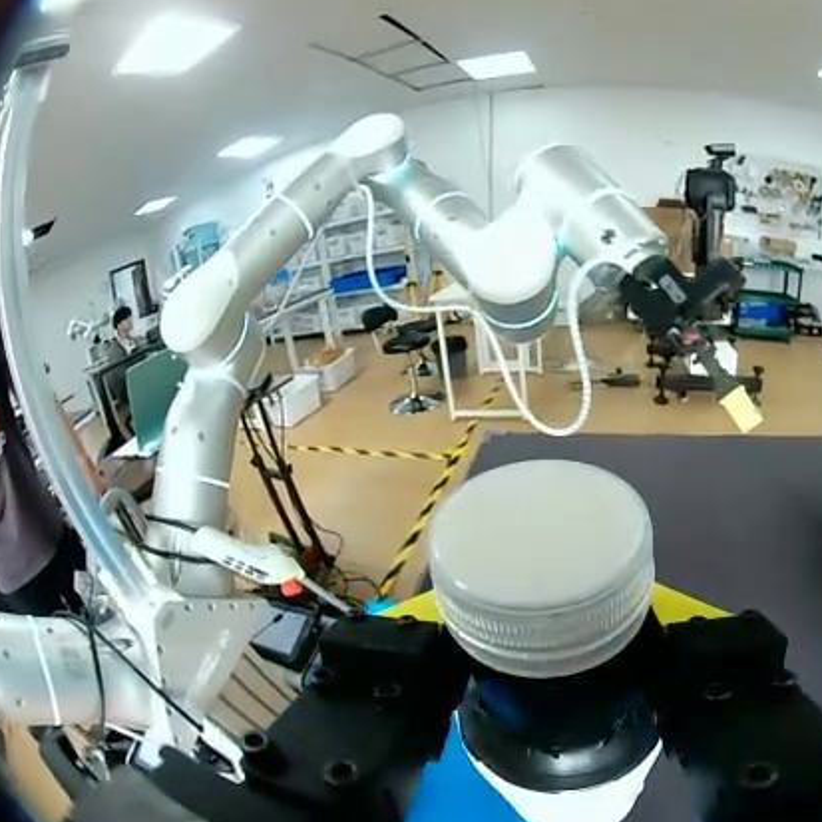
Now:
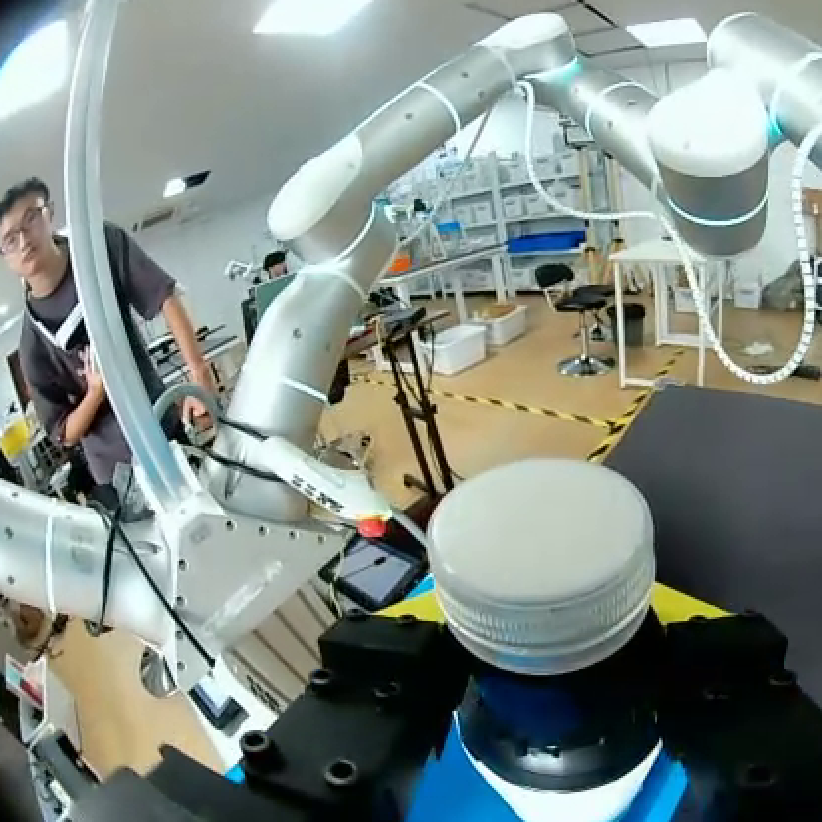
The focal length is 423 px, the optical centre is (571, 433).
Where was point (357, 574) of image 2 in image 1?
[261, 633]
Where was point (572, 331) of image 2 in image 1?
[399, 369]
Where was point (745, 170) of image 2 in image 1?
[535, 294]
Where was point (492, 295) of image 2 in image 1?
[320, 339]
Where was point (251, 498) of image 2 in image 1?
[191, 581]
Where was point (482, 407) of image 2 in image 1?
[325, 455]
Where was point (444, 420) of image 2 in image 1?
[298, 476]
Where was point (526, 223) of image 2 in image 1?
[349, 262]
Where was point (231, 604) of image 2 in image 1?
[201, 674]
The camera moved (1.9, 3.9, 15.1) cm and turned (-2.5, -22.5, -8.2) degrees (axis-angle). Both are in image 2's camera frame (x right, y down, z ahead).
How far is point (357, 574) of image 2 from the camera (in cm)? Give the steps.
Same point in image 1: (261, 633)
Lens distortion: too large to triangulate
Depth ≈ 81.4 cm
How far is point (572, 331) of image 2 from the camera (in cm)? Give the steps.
Same point in image 1: (399, 369)
Lens distortion: too large to triangulate
Depth ≈ 316.7 cm
